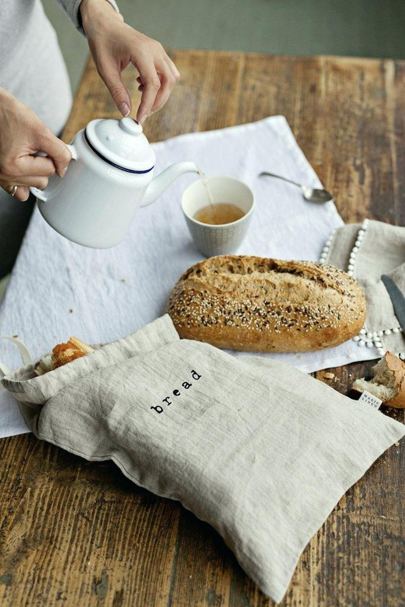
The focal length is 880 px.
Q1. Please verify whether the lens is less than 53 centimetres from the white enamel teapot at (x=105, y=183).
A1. no

